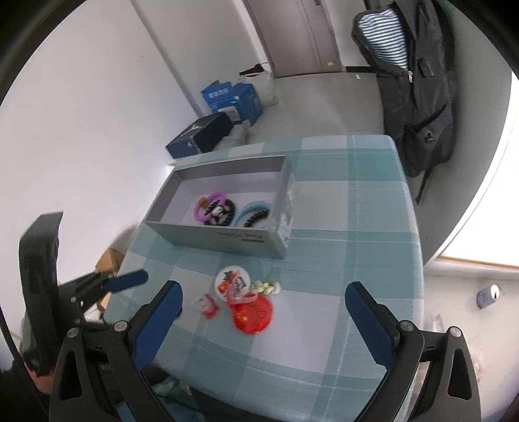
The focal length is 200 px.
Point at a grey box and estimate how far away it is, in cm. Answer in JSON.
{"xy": [247, 180], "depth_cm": 26.0}
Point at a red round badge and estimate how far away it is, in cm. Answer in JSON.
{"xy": [251, 318], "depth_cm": 18.0}
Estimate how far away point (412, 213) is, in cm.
18.2
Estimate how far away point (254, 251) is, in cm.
21.0
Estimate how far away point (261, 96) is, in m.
1.33
